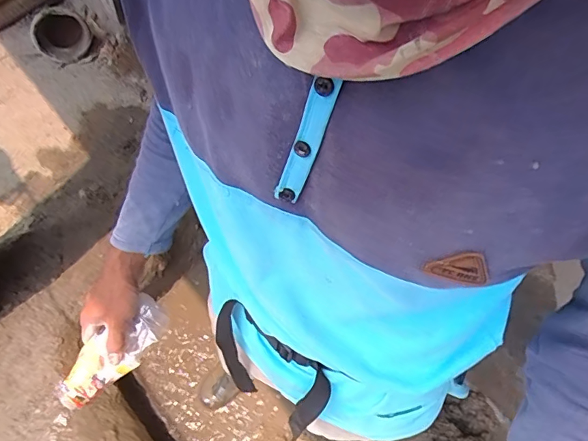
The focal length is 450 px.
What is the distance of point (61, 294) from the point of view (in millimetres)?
1244

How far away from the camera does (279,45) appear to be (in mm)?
207

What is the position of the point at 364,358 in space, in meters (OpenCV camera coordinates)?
(0.063, 0.125, 0.415)

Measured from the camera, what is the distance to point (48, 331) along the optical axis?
47.02 inches

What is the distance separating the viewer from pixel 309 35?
208 mm

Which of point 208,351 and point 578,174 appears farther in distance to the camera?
point 208,351

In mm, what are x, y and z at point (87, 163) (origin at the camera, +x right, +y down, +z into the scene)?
(-848, -235, 1795)

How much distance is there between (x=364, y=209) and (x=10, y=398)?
124.7cm

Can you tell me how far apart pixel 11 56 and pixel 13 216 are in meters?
0.980

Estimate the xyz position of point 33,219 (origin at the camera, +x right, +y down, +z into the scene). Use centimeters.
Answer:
(-98.0, -0.4, 162.5)

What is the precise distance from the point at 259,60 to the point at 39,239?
1528 millimetres

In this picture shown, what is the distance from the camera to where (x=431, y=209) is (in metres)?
0.239

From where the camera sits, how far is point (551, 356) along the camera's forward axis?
0.396 m

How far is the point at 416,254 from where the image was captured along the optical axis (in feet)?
0.863

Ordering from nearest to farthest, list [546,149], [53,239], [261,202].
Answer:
[546,149]
[261,202]
[53,239]

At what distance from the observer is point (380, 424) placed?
20.52 inches

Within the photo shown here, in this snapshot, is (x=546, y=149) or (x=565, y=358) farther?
(x=565, y=358)

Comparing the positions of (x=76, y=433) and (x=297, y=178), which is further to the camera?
(x=76, y=433)

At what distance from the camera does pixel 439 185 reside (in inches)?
9.05

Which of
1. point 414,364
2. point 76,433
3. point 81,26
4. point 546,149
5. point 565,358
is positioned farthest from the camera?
point 81,26

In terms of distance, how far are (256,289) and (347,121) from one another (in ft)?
0.664

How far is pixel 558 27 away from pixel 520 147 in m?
0.051

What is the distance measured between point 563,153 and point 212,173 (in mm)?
206
